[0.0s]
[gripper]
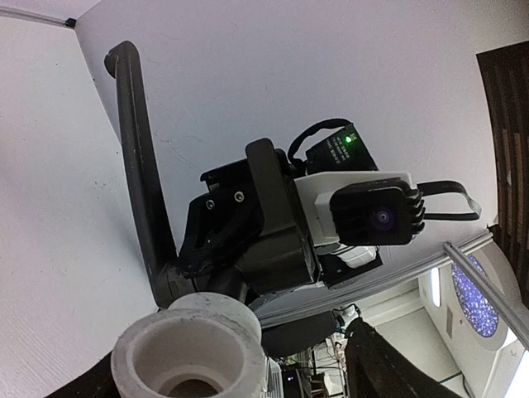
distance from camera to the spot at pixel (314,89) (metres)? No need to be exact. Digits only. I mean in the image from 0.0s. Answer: 0.61
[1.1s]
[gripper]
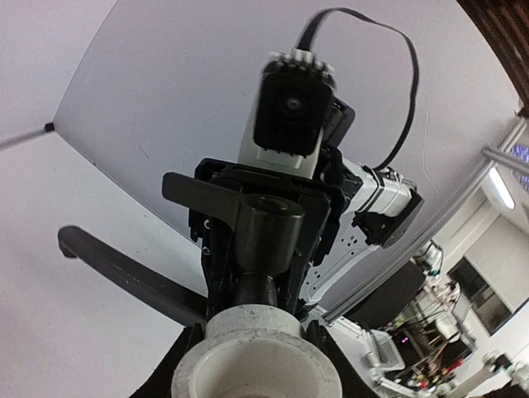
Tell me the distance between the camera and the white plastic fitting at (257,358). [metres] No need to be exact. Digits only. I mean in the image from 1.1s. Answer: 0.07
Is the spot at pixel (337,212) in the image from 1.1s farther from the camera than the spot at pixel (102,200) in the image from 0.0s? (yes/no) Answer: no
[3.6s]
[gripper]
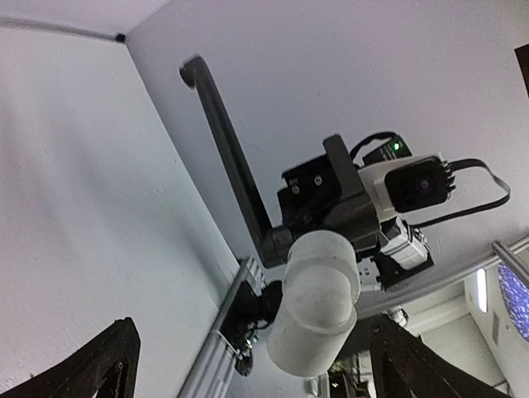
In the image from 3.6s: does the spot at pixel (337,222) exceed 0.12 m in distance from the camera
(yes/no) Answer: yes
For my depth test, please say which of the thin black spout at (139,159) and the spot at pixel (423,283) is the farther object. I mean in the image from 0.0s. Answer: spot at pixel (423,283)
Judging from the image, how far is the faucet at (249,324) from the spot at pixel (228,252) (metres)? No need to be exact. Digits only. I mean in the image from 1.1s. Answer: 0.05
